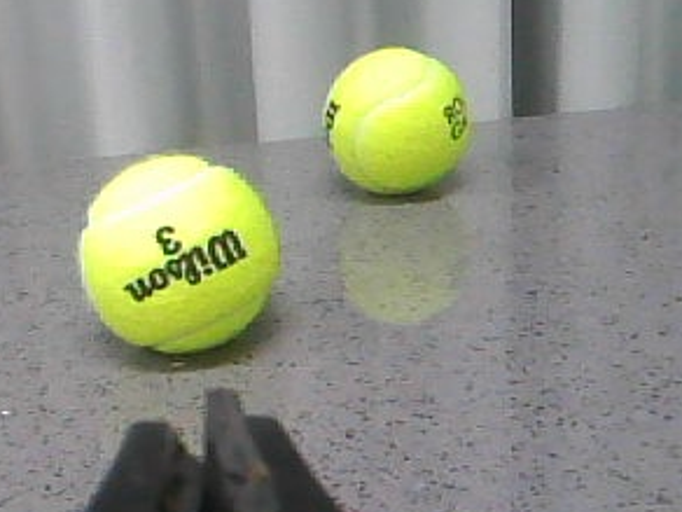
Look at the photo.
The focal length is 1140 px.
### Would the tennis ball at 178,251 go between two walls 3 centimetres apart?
no

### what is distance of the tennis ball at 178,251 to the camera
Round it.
37 centimetres

